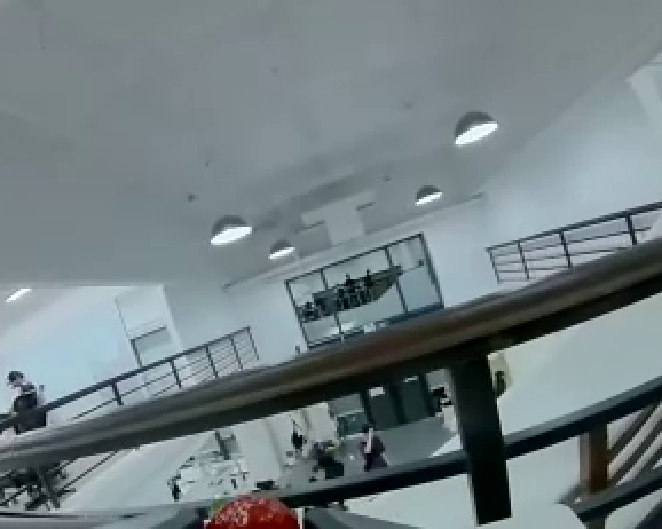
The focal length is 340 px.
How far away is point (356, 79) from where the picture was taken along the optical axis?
14.459 feet

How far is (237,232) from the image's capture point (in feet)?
13.884

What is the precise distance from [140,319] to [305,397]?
240.64 inches

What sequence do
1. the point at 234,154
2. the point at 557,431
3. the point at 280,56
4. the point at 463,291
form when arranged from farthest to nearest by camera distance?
the point at 463,291
the point at 234,154
the point at 280,56
the point at 557,431

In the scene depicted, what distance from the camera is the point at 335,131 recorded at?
5397mm

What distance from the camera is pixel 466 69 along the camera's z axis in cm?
484.4

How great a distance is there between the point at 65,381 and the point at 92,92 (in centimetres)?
564.2

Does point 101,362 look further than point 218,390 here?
Yes

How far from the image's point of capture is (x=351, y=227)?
22.438ft

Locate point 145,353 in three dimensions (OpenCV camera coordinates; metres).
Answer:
(-3.339, 1.537, 5.480)

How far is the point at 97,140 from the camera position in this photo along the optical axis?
3.230m

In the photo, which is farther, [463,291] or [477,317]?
[463,291]

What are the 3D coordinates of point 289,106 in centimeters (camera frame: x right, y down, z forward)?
(-47.6, -205.3, 442.3)

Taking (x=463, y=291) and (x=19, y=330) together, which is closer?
(x=19, y=330)

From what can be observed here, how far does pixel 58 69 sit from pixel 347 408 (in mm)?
8579

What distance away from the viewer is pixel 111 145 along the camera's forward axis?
3410 millimetres

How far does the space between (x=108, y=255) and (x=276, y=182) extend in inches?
125.79

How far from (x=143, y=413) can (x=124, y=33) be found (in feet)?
10.519

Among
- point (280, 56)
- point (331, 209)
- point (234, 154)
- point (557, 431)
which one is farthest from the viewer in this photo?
point (331, 209)

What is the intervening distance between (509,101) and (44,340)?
9288mm

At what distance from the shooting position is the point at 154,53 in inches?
108.40

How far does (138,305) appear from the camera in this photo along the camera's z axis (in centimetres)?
557.2

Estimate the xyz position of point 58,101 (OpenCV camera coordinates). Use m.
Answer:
(-2.379, -1.646, 2.535)
